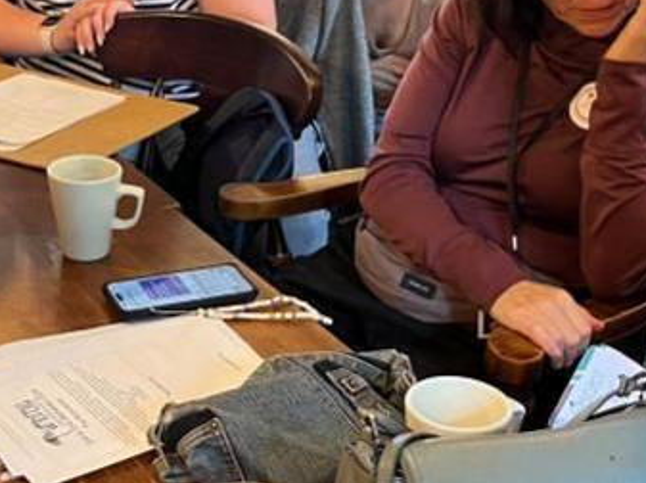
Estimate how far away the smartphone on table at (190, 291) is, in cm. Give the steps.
Edges: (107, 303), (250, 280)
True span ≈ 15.7 cm
Span in pixels = √((250 - 107)² + (303 - 280)²) = 145 px
Focal length ≈ 1320 px
Depth = focal length × true span / span in pixels = 1320 × 15.7 / 145 = 142.9 cm
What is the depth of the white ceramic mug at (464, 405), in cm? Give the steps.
Edges: (402, 407), (524, 407)
True span ≈ 10.0 cm
Span in pixels = 524 - 402 = 122 px
Depth = focal length × true span / span in pixels = 1320 × 10.0 / 122 = 108.2 cm
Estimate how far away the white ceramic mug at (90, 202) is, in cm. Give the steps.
Edges: (92, 154), (92, 263)
True span ≈ 12.2 cm
Span in pixels = 263 - 154 = 109 px
Depth = focal length × true span / span in pixels = 1320 × 12.2 / 109 = 147.7 cm
